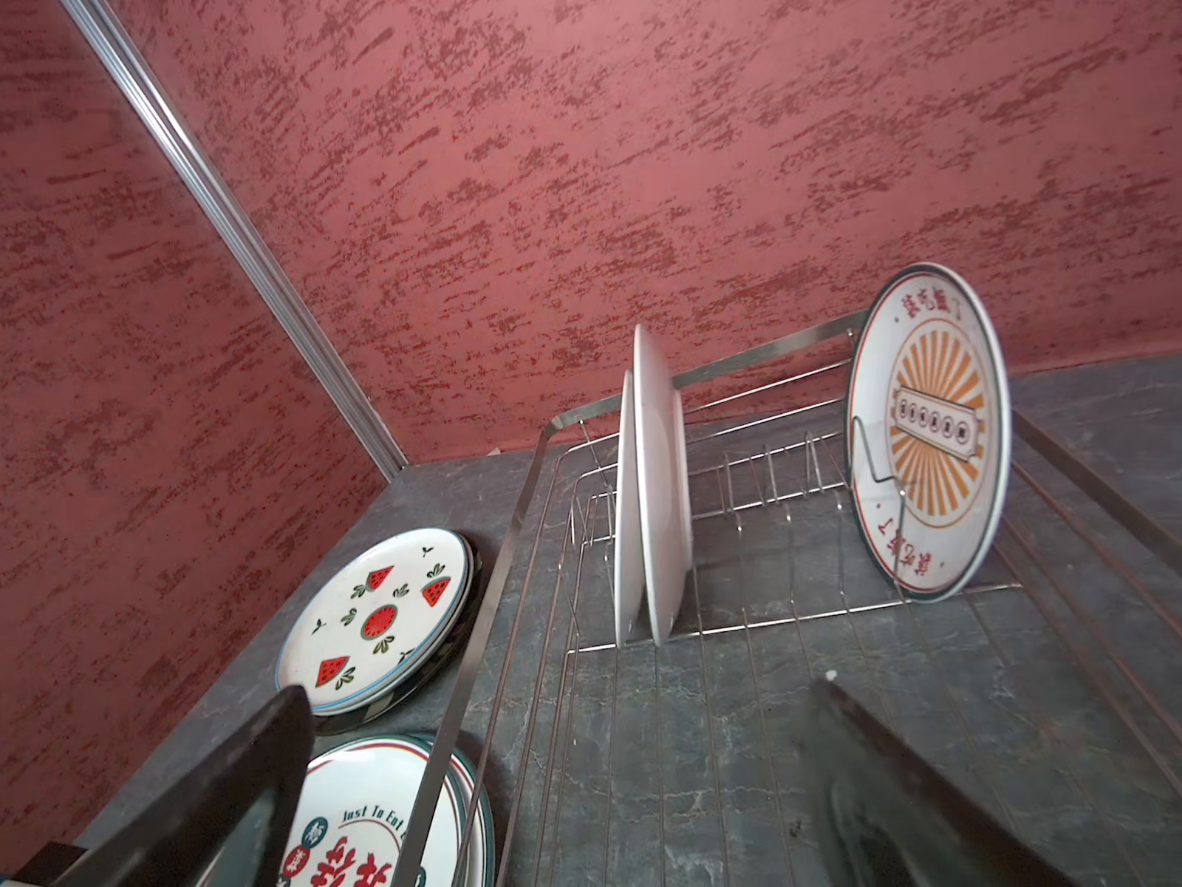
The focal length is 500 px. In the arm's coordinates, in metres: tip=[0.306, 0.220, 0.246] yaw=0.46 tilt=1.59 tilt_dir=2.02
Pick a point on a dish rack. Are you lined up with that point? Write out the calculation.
Dish rack: at (486, 614)
Where the gripper would land, going straight down: below the image
Gap right in the image ≈ -0.102 m
Gap up in the image ≈ 0.180 m
Image right, in the arm's axes = (cos(yaw), sin(yaw)) = (cos(0.46), sin(0.46)) = (0.896, 0.444)
Image up, in the arm's axes = (-sin(yaw), cos(yaw)) = (-0.444, 0.896)
Move = gap right × image right + gap up × image up = -0.102 × (0.896, 0.444) + 0.180 × (-0.444, 0.896) = (-0.171, 0.116) m
Goal = tip + move = (0.306, 0.220) + (-0.171, 0.116) = (0.135, 0.336) m
Distance to move = √((-0.171)² + 0.116²) = 0.207 m
Lined up (within 0.02 m)? 0.207 ≥ 0.02, so no
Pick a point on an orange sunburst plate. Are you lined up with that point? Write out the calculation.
Orange sunburst plate: at (931, 429)
Where the gripper would land, going straight down: below the image
Gap right in the image ≈ 0.185 m
Gap up in the image ≈ 0.194 m
Image right, in the arm's axes = (cos(yaw), sin(yaw)) = (cos(0.46), sin(0.46)) = (0.896, 0.444)
Image up, in the arm's axes = (-sin(yaw), cos(yaw)) = (-0.444, 0.896)
Move = gap right × image right + gap up × image up = 0.185 × (0.896, 0.444) + 0.194 × (-0.444, 0.896) = (0.080, 0.256) m
Goal = tip + move = (0.306, 0.220) + (0.080, 0.256) = (0.386, 0.476) m
Distance to move = √(0.080² + 0.256²) = 0.268 m
Lined up (within 0.02 m)? 0.268 ≥ 0.02, so no
